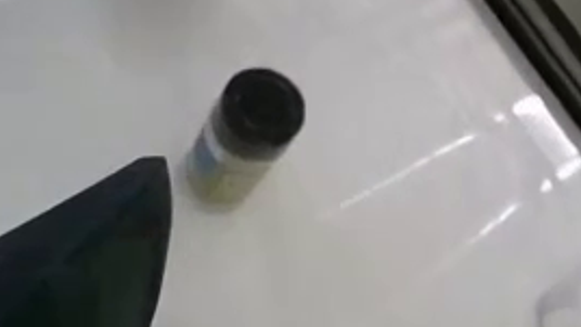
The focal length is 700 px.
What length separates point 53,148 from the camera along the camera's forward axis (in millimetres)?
427

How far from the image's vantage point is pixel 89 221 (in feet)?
0.277

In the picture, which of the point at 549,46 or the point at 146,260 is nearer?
the point at 146,260

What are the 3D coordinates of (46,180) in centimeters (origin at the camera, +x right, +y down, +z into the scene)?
(-13.9, 0.9, 41.9)

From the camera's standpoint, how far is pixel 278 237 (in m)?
0.453

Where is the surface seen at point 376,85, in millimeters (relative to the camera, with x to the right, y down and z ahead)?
(65, -59, 522)

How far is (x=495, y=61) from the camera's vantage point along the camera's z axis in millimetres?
569

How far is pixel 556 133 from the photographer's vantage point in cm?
56.3

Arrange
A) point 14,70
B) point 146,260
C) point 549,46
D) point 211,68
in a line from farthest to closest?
point 549,46, point 211,68, point 14,70, point 146,260

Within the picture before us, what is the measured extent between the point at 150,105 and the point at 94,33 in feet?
0.200

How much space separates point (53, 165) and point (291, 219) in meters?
0.148

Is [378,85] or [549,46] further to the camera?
[549,46]

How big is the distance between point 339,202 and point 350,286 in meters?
0.055

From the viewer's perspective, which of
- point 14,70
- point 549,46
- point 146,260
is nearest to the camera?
point 146,260

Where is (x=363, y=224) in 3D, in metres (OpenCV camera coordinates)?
(0.049, 0.039, 0.476)

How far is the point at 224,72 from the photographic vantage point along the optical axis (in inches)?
19.06

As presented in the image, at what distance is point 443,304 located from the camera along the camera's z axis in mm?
475

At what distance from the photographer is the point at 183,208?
440 millimetres

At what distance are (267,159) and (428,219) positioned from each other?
0.169 metres

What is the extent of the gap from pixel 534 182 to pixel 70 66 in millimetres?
346

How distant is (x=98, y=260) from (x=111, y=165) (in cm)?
36.3

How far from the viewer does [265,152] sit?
1.184ft

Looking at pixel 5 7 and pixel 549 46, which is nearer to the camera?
pixel 5 7
